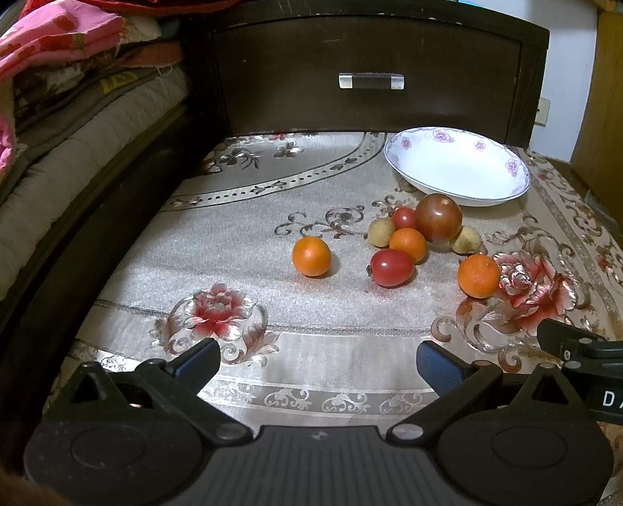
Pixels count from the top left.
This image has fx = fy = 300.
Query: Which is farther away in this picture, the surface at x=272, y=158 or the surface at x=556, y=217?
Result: The surface at x=272, y=158
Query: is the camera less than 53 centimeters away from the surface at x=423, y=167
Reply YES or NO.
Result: YES
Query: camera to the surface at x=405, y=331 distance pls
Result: 19.8 centimeters
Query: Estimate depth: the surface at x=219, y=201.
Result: 33.8 centimeters
